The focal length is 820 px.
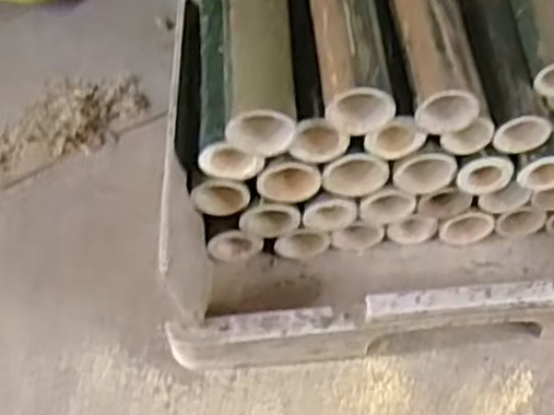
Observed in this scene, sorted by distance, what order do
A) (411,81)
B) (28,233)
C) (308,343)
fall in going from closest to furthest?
(411,81) → (308,343) → (28,233)

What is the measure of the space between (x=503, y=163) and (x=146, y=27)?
0.58 meters

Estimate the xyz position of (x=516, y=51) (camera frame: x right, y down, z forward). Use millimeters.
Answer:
(257, -168, 857)

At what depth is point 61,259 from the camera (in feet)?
3.30

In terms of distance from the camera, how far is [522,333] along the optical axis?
0.90 metres

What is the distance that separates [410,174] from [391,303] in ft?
0.47

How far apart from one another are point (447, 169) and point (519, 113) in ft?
0.35

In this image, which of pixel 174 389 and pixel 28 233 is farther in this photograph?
pixel 28 233

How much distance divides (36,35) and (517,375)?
2.551 ft

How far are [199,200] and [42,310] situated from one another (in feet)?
0.76

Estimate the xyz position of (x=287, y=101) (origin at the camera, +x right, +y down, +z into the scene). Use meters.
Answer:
(0.011, -0.100, 0.777)

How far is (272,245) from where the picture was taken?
37.75 inches

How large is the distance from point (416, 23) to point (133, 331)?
0.45 meters

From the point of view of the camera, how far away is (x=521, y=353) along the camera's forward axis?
2.930 feet

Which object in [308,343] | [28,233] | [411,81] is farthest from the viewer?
[28,233]

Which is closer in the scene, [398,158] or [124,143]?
[398,158]

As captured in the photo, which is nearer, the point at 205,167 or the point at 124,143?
the point at 205,167

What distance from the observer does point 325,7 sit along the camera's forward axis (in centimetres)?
81.4

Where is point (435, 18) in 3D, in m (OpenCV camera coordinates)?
(0.158, -0.189, 0.804)

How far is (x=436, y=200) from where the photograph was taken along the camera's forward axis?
0.92 m

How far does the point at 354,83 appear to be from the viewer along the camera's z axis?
0.75 meters

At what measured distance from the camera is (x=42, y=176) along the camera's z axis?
1066 mm

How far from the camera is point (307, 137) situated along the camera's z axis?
0.84 metres
